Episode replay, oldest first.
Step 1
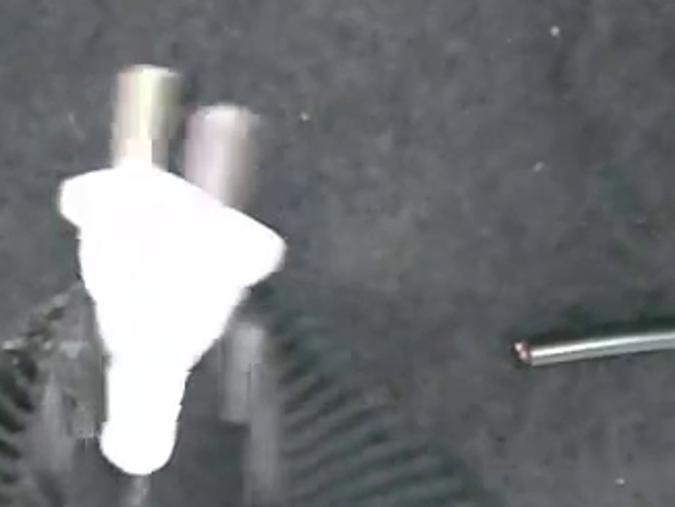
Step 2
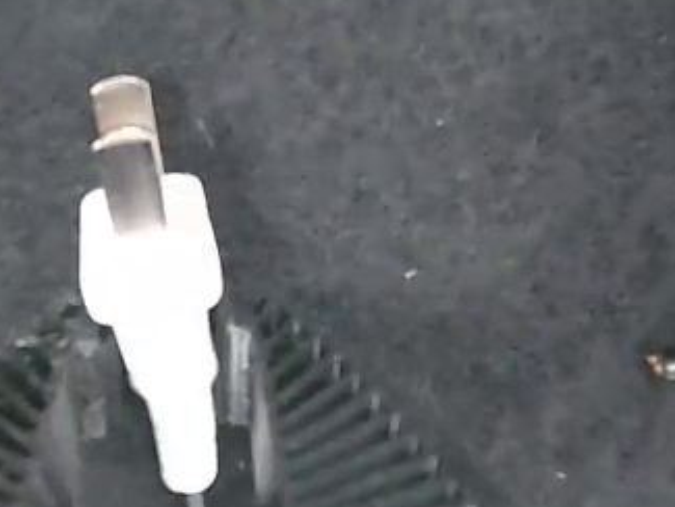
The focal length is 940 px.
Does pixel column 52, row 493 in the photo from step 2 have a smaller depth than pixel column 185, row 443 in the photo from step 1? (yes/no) Yes
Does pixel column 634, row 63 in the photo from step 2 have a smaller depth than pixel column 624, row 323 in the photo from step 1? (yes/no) Yes
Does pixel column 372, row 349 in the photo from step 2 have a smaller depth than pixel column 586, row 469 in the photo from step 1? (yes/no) Yes
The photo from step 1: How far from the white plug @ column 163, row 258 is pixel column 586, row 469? 7.6 centimetres
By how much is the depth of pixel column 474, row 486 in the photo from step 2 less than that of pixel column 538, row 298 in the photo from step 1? 3.9 centimetres
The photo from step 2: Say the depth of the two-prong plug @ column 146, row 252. 10.4 centimetres
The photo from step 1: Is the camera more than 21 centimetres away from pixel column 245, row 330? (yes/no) No
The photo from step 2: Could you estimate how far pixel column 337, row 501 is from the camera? 9.0 centimetres
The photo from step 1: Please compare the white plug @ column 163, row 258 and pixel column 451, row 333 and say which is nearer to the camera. The white plug @ column 163, row 258
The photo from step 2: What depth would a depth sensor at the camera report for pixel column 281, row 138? 11.2 centimetres
